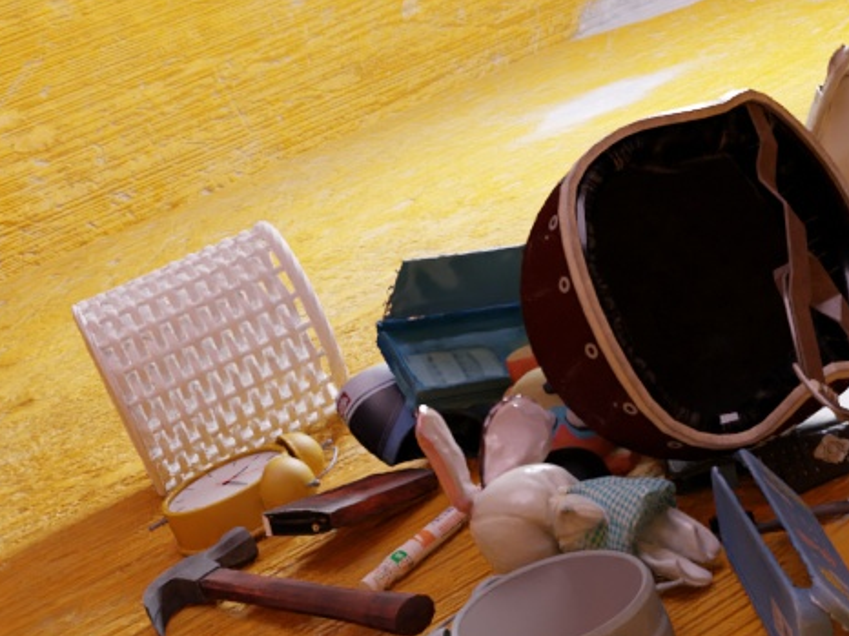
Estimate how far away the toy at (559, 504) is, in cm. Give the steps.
Edge pixels: (416, 411), (712, 580)
True size ≈ 21.2 cm
Size in the image = √((712 − 416)² + (580 − 411)²) = 341 px
Focal length ≈ 1670 px
Distance = focal length × true size / size in the image = 1670 × 21.2 / 341 = 103.8 cm
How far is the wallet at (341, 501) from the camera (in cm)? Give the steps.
Edge pixels: (269, 533), (435, 476)
True size ≈ 13.1 cm
Size in the image = √((435 − 269)² + (533 − 476)²) = 176 px
Distance = focal length × true size / size in the image = 1670 × 13.1 / 176 = 124.3 cm
